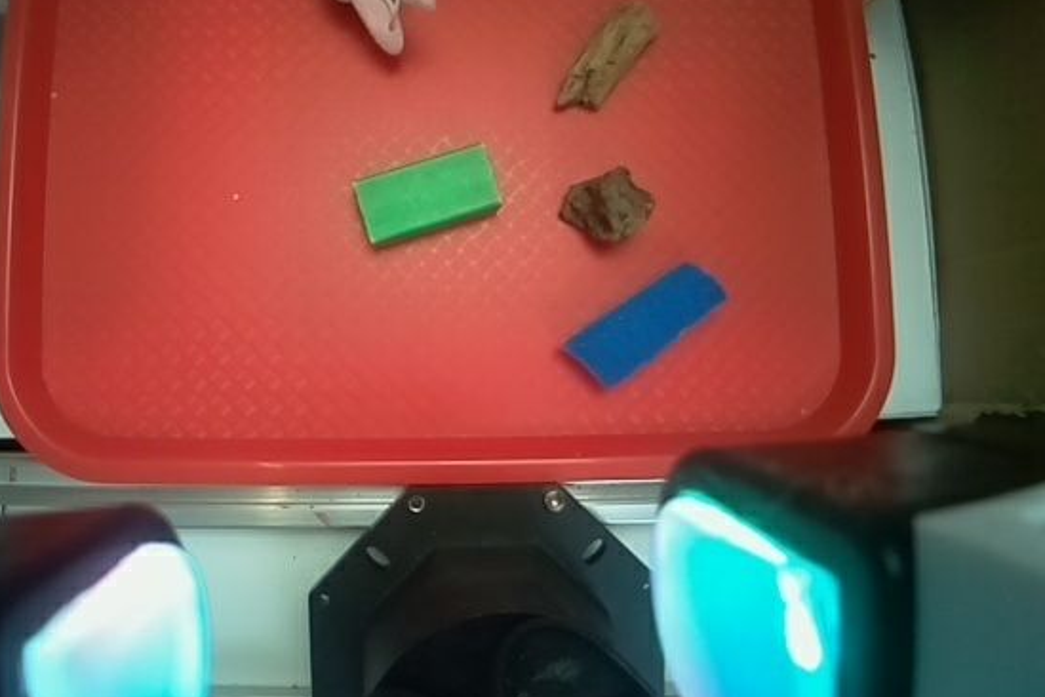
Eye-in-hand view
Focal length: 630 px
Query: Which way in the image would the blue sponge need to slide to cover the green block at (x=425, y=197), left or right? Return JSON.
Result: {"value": "left"}
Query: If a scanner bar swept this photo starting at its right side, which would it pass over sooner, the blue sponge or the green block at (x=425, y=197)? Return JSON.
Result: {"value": "the blue sponge"}
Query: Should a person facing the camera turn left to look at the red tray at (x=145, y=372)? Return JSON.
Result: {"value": "no"}
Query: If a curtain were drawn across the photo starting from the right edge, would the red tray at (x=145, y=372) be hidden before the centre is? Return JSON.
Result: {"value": "no"}
